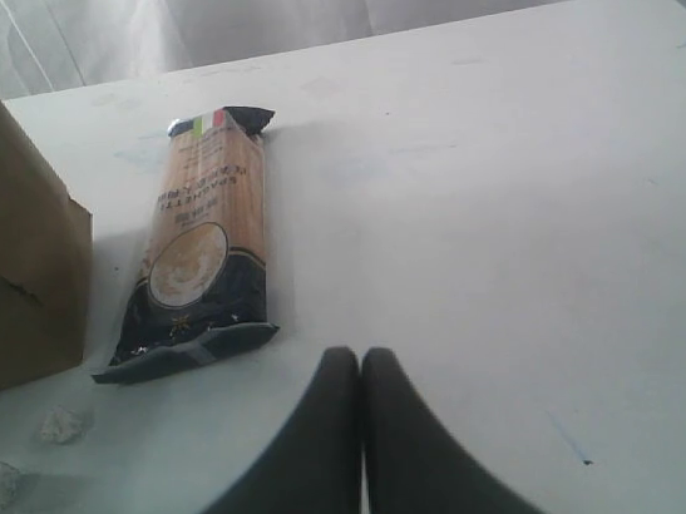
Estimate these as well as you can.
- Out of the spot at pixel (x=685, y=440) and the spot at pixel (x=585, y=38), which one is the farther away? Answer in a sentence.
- Between the spot at pixel (x=685, y=440) and the spot at pixel (x=585, y=38), the greater distance from the camera belongs to the spot at pixel (x=585, y=38).
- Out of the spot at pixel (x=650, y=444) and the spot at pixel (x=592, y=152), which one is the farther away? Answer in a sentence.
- Between the spot at pixel (x=650, y=444) and the spot at pixel (x=592, y=152), the greater distance from the camera belongs to the spot at pixel (x=592, y=152).
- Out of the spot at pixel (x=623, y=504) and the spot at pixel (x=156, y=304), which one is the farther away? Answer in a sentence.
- Between the spot at pixel (x=623, y=504) and the spot at pixel (x=156, y=304), the greater distance from the camera belongs to the spot at pixel (x=156, y=304).
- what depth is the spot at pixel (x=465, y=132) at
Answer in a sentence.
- Along the camera's viewing axis, the spot at pixel (x=465, y=132) is 19.6 inches out.
